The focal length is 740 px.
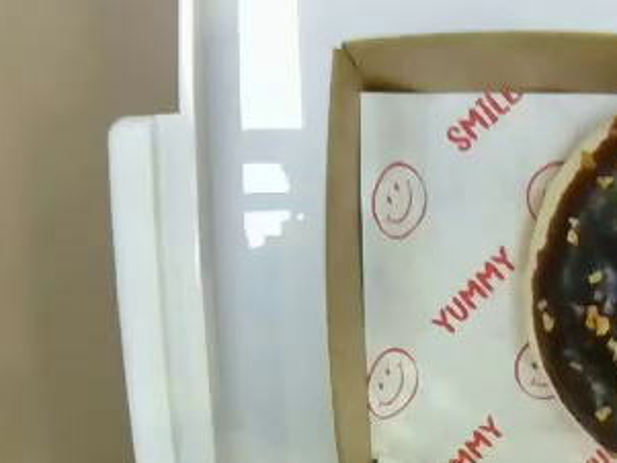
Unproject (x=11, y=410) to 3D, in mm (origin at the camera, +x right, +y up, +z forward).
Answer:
(-84, -48, 193)

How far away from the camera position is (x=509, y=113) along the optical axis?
0.176 m

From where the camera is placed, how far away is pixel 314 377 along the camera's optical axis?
0.599ft

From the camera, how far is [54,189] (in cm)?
18.6

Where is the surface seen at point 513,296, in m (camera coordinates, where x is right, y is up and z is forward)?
(0.051, -0.016, 0.180)

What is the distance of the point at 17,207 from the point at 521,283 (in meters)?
0.132

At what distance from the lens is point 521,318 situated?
0.181 m

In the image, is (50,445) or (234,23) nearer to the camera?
(234,23)

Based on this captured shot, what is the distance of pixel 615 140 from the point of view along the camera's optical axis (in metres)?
0.152

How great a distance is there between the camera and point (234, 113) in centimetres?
17.3

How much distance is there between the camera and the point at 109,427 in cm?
19.3

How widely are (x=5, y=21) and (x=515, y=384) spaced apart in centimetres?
16.5

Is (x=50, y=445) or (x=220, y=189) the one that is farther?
(x=50, y=445)

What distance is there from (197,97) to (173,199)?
0.077ft

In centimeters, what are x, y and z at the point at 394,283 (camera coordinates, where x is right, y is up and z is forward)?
(2.1, -1.3, 17.9)

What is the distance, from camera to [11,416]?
0.633ft

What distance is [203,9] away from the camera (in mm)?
166

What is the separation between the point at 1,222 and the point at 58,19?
0.055 meters

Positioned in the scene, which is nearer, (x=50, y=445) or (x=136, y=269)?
(x=136, y=269)
